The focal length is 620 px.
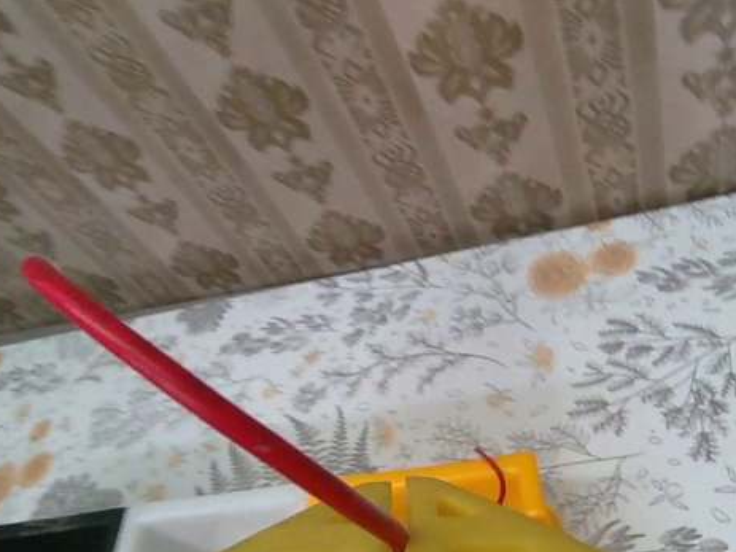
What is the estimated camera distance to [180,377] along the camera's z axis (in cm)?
5.6

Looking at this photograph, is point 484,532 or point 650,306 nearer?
point 484,532

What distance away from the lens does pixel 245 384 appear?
0.50 metres

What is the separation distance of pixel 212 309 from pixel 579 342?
0.32 m

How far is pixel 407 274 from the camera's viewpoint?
497 millimetres

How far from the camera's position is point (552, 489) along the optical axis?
0.35m

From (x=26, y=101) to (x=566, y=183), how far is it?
1.263 ft

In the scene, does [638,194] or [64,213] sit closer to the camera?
[638,194]

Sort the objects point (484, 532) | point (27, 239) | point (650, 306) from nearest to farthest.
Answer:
1. point (484, 532)
2. point (650, 306)
3. point (27, 239)

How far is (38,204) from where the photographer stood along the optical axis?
0.53 metres

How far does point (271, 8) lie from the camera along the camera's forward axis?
1.182ft

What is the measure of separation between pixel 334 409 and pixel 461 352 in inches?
3.95

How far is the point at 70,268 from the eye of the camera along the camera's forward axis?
1.959 ft

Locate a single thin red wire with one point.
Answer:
(196, 390)

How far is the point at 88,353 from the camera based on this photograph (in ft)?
1.96

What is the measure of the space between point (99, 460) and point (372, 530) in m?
0.51

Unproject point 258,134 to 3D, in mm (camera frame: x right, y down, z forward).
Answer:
(-76, -99, 437)

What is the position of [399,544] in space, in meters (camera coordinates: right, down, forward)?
(0.004, 0.030, 0.070)
